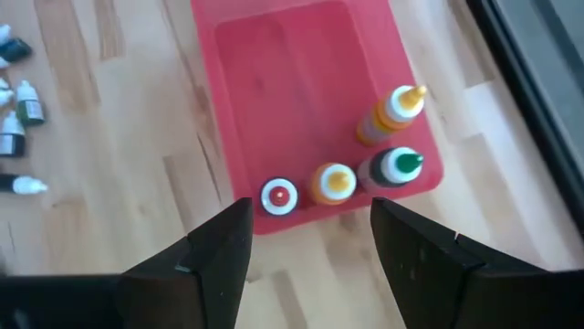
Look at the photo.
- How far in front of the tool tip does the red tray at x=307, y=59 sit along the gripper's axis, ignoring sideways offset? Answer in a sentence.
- The forward offset of the red tray at x=307, y=59 from the gripper's fingertips along the approach axis is 0.269 meters.
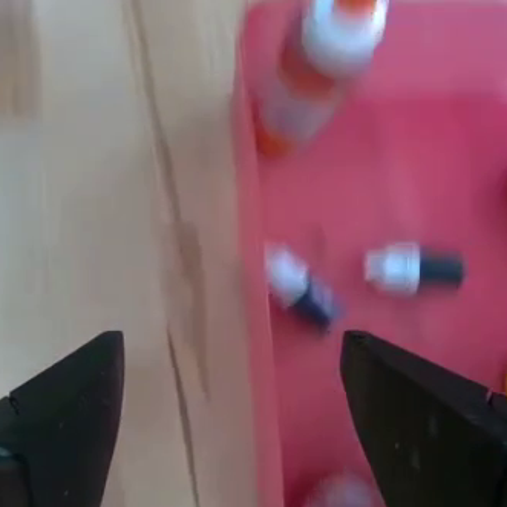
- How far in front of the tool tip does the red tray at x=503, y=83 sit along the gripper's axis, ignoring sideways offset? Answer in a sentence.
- The forward offset of the red tray at x=503, y=83 from the gripper's fingertips along the approach axis is 0.204 meters.
